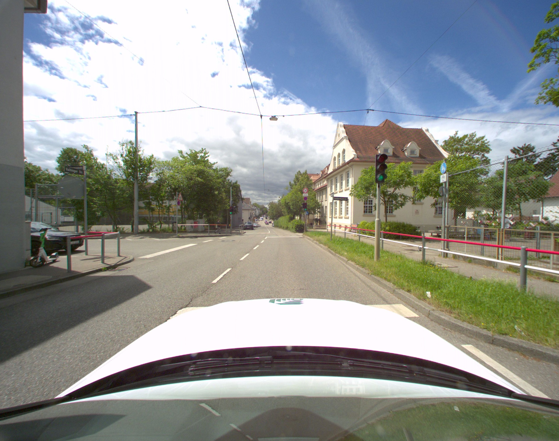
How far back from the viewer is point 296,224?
2571cm

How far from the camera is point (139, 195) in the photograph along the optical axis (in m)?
19.3

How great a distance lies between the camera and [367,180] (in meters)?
15.4

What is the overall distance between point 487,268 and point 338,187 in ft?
91.7

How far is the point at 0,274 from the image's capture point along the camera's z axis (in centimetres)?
546

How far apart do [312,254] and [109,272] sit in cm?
708

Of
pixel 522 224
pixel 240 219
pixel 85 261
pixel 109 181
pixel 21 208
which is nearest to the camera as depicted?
pixel 522 224

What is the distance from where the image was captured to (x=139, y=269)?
6.75 m

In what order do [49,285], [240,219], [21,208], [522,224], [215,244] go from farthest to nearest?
[240,219] → [215,244] → [21,208] → [522,224] → [49,285]

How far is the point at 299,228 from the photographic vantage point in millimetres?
25524

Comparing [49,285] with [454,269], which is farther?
[454,269]

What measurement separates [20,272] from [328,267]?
8785mm

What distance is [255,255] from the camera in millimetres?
9033

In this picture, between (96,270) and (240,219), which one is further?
(240,219)

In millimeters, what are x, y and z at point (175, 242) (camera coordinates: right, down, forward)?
(-7475, 1604, 14422)

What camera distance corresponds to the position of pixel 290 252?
9.93 metres

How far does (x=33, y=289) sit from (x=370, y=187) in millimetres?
17077

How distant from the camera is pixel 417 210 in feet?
93.3

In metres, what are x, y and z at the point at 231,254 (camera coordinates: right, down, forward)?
(-2.33, 1.58, 9.41)

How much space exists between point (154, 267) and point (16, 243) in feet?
11.8

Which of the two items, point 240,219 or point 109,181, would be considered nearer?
point 109,181

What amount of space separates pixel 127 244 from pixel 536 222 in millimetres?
18593

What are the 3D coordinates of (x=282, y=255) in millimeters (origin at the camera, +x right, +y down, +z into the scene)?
(-37, 1527, 8941)
